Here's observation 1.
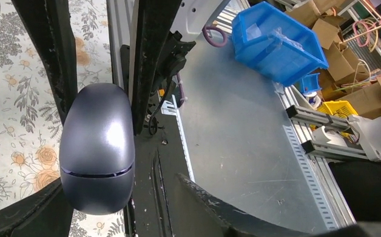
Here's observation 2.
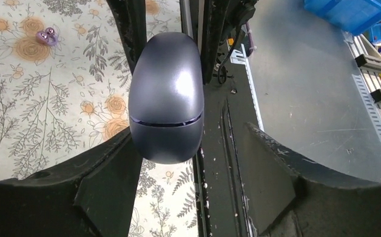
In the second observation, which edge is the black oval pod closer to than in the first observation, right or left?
right
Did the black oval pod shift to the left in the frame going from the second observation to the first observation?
yes
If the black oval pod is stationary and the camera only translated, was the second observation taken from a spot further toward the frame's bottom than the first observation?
yes
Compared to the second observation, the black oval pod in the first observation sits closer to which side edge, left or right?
left
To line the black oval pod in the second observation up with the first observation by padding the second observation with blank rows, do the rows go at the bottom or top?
top
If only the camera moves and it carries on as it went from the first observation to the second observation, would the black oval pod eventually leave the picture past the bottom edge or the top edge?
the top edge
